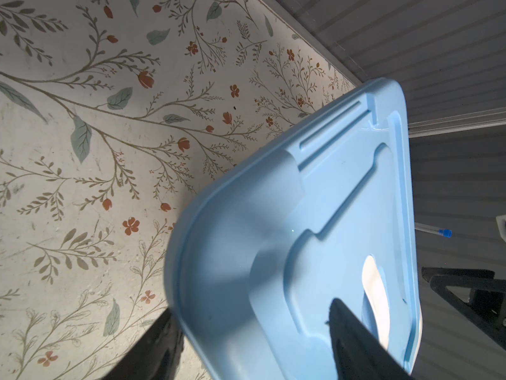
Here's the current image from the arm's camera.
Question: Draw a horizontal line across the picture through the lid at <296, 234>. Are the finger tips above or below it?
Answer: Below

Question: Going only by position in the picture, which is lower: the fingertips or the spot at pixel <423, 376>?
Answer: The spot at pixel <423, 376>

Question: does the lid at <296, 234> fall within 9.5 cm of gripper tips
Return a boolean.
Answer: True

